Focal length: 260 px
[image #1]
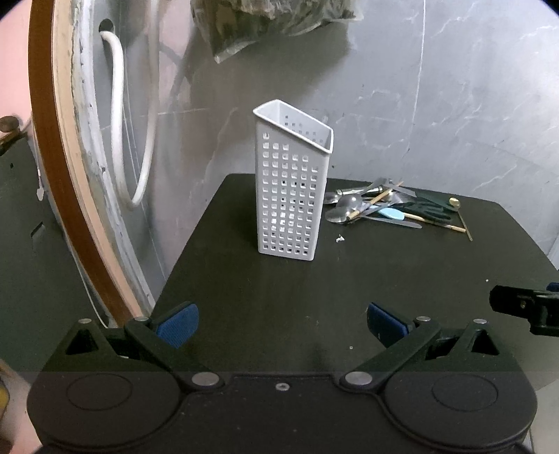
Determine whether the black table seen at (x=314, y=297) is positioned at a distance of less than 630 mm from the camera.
yes
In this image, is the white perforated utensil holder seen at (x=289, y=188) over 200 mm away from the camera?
yes
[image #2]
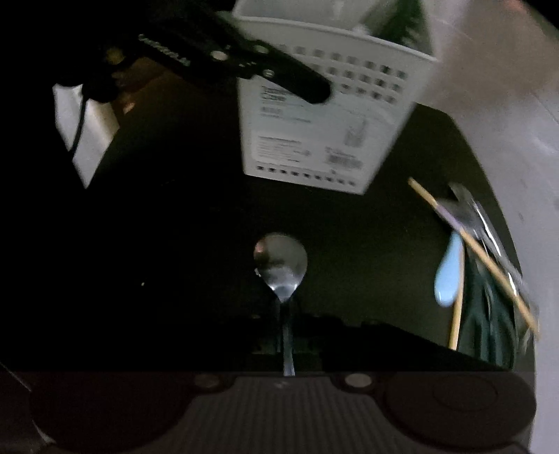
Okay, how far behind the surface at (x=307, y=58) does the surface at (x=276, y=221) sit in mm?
68 mm
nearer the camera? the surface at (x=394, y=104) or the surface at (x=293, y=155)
the surface at (x=394, y=104)
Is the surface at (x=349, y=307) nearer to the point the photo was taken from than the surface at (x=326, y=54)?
no
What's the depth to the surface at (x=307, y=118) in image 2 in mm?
149 mm
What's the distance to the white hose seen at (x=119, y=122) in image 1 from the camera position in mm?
291 mm
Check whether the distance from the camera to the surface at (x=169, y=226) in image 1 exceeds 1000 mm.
no
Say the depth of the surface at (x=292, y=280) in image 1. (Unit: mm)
288 mm
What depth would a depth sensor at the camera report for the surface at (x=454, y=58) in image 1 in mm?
334 mm
